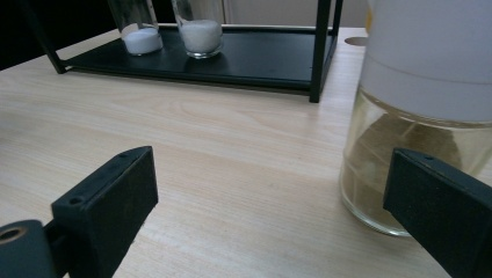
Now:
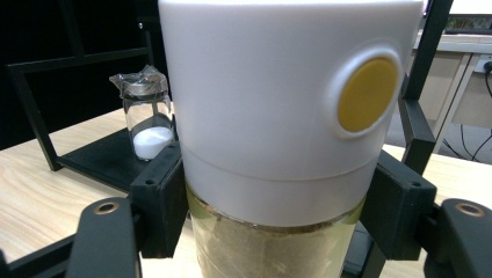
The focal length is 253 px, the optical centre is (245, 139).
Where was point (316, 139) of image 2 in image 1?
out of view
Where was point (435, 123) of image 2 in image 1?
hidden
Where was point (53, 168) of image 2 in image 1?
[60, 71]
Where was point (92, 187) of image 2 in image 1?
[97, 78]
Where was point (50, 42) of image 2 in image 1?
out of view
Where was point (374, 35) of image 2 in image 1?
out of view
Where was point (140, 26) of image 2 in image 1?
out of view
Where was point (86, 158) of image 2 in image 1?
[86, 60]
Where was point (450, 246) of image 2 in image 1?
on the gripper
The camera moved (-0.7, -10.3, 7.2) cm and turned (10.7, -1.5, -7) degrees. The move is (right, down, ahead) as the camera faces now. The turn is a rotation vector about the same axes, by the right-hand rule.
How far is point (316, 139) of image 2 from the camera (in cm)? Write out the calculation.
Match in image 1: out of view, so can't triangulate
Depth by eye ≈ 4.2 cm
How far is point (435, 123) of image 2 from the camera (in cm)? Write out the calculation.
Match in image 1: hidden, so can't triangulate
Depth by eye ≈ 135.2 cm
